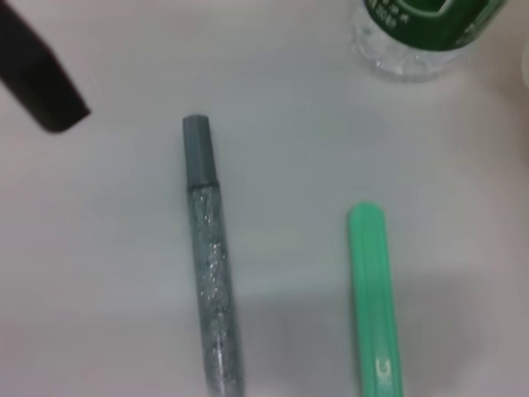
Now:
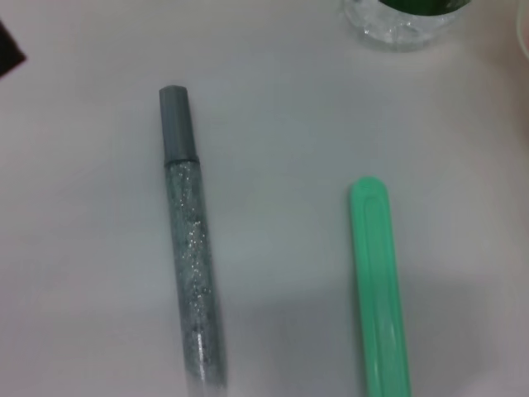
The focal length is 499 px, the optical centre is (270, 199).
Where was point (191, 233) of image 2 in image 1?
[212, 254]
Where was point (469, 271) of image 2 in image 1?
[474, 293]
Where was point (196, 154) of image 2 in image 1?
[216, 178]
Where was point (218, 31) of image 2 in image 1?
[238, 61]
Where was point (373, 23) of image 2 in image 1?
[383, 56]
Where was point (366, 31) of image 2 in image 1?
[378, 64]
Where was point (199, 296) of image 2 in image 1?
[220, 314]
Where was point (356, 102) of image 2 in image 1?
[367, 130]
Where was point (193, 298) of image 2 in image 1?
[213, 316]
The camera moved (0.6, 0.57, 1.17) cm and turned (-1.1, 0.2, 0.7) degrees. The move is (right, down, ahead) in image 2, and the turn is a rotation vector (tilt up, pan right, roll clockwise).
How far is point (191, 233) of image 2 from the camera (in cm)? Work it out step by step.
Match in image 1: (212, 254)
Lens distortion: small
Without the rotation = (212, 254) rotated by (1.1, -0.2, -0.7) degrees = (211, 245)
Parallax in x = 211 - 191 = 20 px
Pixels from centre = 211 - 270 = -59 px
Depth = (focal length * move right - pixels from centre * move ahead) / parallax = (499 * 0.6 - (-59) * 1.17) / 20 = (299.4 - (-69.03)) / 20 = 368.43 / 20 = 18.4 cm
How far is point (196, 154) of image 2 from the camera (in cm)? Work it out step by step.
Match in image 1: (216, 178)
Lens distortion: small
Without the rotation = (216, 178) rotated by (1.1, -0.2, -0.7) degrees = (214, 169)
Parallax in x = 214 - 196 = 18 px
Pixels from centre = 214 - 270 = -56 px
Depth = (focal length * move right - pixels from centre * move ahead) / parallax = (499 * 0.6 - (-56) * 1.17) / 18 = (299.4 - (-65.52)) / 18 = 364.92 / 18 = 20.3 cm
